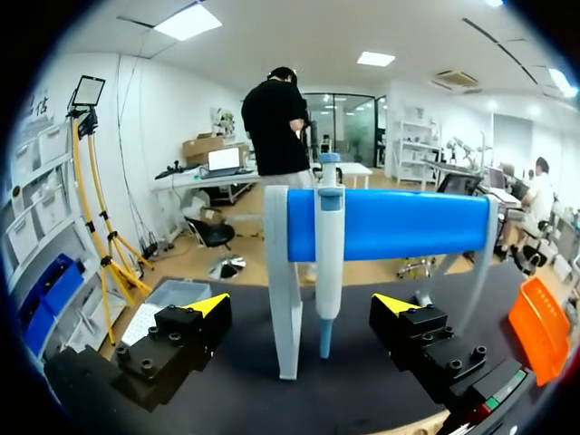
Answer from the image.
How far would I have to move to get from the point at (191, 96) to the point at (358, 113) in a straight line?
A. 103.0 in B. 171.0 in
B. 171.0 in
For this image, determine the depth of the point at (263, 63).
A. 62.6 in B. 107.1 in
B. 107.1 in
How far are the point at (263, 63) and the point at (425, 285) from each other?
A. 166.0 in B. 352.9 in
A. 166.0 in
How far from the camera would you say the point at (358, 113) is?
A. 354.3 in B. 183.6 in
B. 183.6 in
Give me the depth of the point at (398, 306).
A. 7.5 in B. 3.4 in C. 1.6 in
B. 3.4 in
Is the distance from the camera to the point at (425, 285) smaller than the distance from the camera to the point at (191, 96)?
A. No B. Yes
B. Yes
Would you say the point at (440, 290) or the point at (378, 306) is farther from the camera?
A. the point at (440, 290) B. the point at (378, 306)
A. the point at (440, 290)
